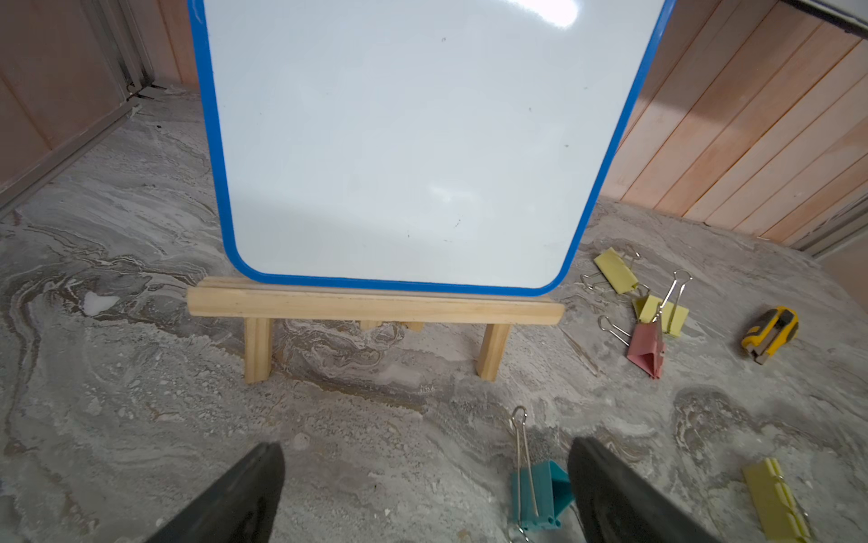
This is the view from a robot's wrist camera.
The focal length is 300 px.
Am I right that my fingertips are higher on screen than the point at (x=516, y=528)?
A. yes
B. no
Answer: A
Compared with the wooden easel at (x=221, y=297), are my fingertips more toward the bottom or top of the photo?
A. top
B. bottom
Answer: B
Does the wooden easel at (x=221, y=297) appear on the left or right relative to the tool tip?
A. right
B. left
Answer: B
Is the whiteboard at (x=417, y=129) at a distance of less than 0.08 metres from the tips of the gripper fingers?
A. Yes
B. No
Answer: B
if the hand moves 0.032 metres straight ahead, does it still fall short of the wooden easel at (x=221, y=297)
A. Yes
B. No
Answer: A
